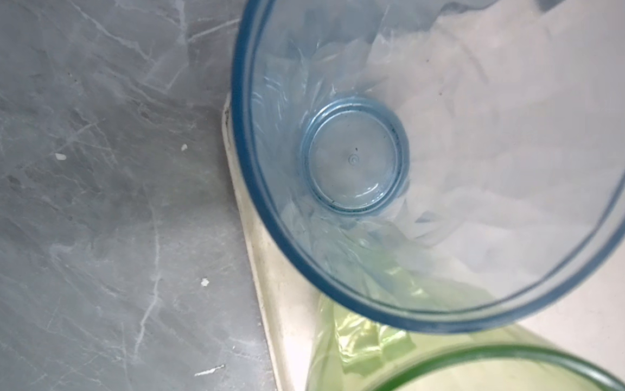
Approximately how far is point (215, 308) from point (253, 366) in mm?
41

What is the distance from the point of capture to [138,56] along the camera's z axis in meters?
0.209

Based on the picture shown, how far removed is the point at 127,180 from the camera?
21.0cm

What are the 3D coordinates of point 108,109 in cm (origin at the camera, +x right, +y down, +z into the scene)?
(-11.5, -4.4, 20.9)

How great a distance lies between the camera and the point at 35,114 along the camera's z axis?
0.208 metres

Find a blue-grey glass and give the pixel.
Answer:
(457, 123)

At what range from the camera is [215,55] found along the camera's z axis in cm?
21.1

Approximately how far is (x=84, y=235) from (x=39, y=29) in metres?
0.107

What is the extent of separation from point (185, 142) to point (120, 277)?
0.084 metres

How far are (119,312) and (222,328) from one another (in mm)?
62

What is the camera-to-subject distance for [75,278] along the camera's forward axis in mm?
210

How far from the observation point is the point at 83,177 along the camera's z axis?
0.210 metres

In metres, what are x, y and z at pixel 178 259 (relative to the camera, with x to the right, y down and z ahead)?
(-0.079, 0.036, 0.212)

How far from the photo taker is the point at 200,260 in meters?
0.212

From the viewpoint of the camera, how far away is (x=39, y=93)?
0.208 meters
